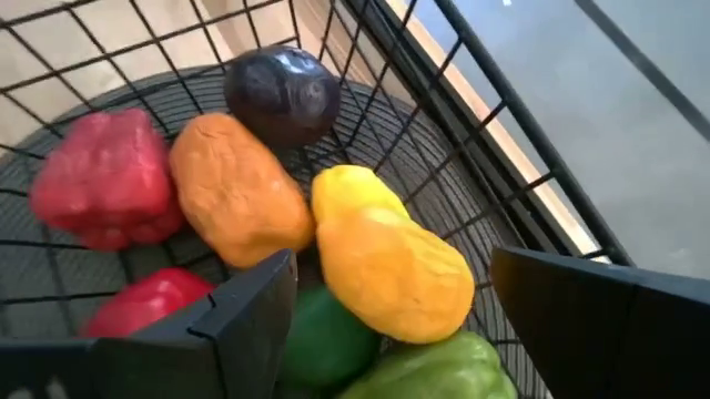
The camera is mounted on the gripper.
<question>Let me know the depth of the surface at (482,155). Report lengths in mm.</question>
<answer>249 mm</answer>
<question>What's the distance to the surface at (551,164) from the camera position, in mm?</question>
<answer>113 mm</answer>
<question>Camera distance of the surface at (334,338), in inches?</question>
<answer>6.4 in</answer>
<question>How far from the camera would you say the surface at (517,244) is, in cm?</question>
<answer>23.8 cm</answer>
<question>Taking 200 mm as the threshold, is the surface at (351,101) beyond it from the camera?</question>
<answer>yep</answer>
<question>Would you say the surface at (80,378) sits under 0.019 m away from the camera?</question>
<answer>nope</answer>
